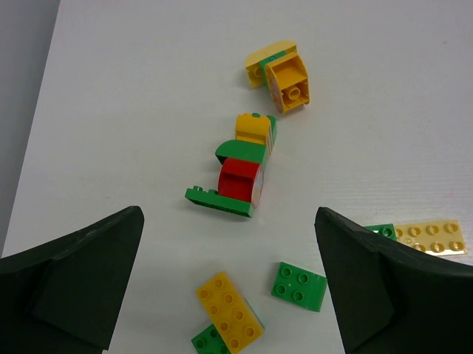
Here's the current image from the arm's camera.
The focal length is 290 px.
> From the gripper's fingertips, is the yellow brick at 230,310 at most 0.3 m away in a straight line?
yep
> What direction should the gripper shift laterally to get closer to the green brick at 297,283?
right
